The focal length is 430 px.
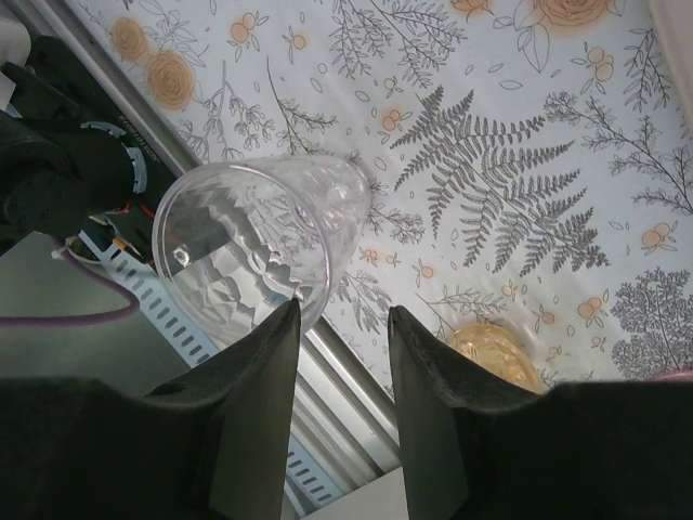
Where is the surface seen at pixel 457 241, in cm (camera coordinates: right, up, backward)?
(7.5, 1.2, -29.3)

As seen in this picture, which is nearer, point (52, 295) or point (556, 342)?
point (556, 342)

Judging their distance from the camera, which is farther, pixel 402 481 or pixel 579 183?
pixel 402 481

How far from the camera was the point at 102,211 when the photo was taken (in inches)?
12.18

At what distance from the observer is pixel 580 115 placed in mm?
249

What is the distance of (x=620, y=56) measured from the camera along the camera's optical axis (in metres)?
0.23

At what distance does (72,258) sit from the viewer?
37.5 centimetres

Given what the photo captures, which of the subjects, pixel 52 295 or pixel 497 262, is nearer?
pixel 497 262

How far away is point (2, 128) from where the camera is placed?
22.1 centimetres

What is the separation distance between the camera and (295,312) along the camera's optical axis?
0.440 ft

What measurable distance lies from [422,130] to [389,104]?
27 millimetres

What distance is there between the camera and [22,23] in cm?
31.4

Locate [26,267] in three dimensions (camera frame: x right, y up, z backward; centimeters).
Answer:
(-31.0, -0.8, -40.6)

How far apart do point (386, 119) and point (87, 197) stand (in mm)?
199

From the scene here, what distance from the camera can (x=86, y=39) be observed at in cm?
31.2

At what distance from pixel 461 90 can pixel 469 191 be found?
0.06 meters

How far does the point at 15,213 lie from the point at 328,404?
263 mm
